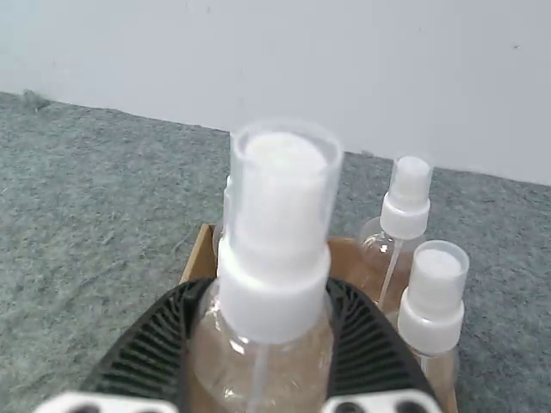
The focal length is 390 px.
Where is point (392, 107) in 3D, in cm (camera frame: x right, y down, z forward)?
(11.6, -9.4, 38.1)

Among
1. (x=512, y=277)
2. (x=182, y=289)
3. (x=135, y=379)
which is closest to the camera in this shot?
(x=135, y=379)

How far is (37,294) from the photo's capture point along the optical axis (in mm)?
292

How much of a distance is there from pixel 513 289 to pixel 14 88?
579 mm

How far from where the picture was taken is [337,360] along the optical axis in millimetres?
90

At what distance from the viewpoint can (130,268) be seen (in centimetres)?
30.4

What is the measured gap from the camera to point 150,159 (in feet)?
1.269

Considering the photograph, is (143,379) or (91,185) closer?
(143,379)

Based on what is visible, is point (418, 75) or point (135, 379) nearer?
point (135, 379)

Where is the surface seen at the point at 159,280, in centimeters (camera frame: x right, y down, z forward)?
(-8.5, 5.8, 29.5)

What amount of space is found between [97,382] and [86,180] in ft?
1.073

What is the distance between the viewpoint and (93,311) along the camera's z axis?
28.1cm

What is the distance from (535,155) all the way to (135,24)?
411mm

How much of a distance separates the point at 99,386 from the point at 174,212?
10.56 inches

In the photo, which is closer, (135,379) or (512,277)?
(135,379)

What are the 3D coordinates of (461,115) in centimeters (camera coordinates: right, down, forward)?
(17.7, -8.3, 36.6)

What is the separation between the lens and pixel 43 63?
1.505 ft

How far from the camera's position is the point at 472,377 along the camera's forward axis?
253 millimetres

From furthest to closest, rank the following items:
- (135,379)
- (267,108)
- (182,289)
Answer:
(267,108)
(182,289)
(135,379)

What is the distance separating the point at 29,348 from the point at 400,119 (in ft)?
1.192

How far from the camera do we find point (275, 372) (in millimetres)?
100

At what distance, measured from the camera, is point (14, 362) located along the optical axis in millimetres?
261

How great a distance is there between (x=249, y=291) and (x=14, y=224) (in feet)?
1.073
